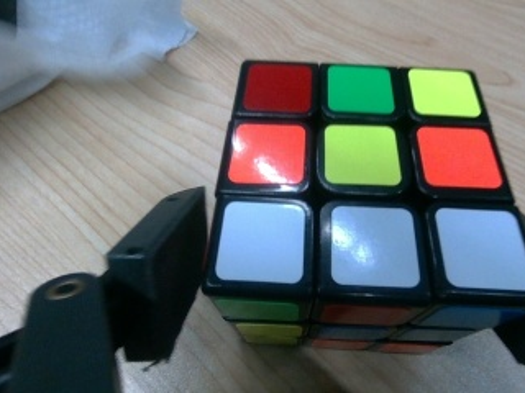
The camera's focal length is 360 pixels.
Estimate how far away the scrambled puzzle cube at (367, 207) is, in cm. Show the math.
Actual size ≈ 5.1 cm
Endpoints: (219, 201), (519, 215)
Apparent size = sqrt((519 - 219)^2 + (215 - 201)^2) = 300 px
Depth = focal length * actual size / apparent size = 360 * 5.1 / 300 = 6.1 cm
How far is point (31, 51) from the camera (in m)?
0.156
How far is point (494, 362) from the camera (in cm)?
10.2
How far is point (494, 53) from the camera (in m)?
0.173
